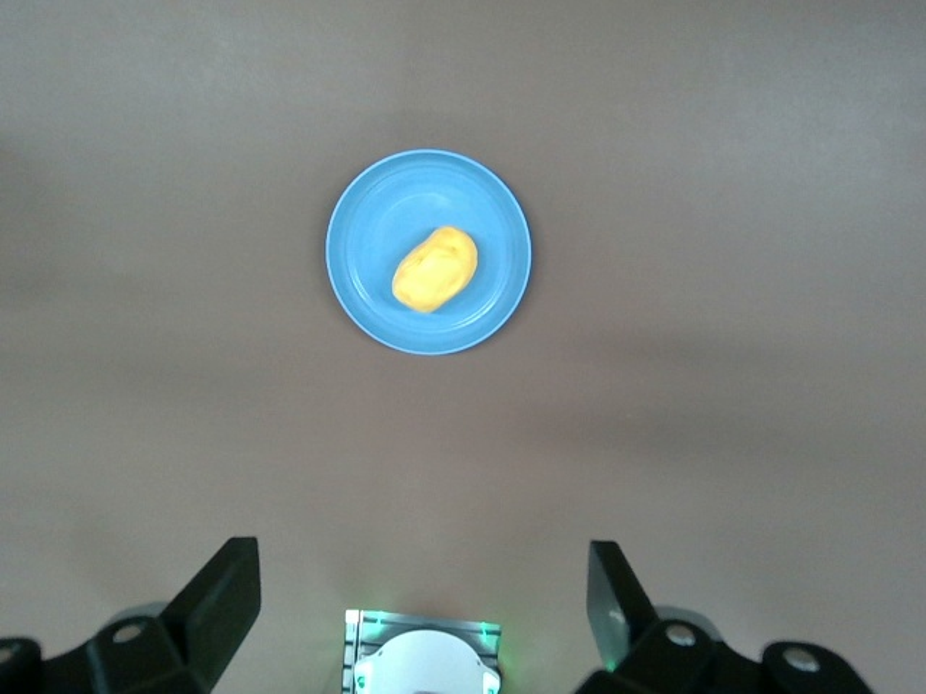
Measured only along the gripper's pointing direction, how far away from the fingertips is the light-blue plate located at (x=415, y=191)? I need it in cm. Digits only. 40.4
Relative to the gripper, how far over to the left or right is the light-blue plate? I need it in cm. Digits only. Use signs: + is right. -3.5
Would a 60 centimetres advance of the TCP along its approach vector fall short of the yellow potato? No.
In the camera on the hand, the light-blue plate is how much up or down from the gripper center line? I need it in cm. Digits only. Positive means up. 16.8
